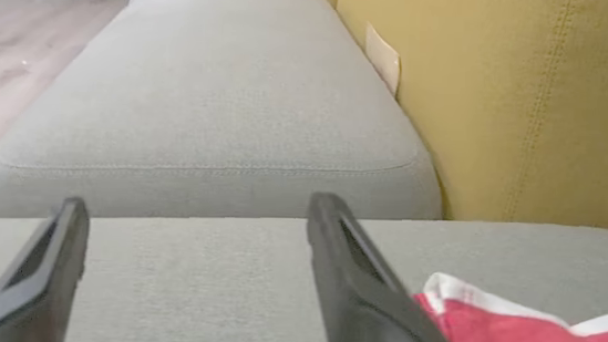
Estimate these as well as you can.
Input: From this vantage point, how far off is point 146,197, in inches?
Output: 24.1 in
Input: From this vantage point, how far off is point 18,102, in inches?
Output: 65.5 in
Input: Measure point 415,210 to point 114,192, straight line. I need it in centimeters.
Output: 34.8 cm
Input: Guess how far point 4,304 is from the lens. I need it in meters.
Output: 0.075 m
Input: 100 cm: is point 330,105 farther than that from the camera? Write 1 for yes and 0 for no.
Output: 0
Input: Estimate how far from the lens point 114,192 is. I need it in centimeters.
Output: 60.7 cm
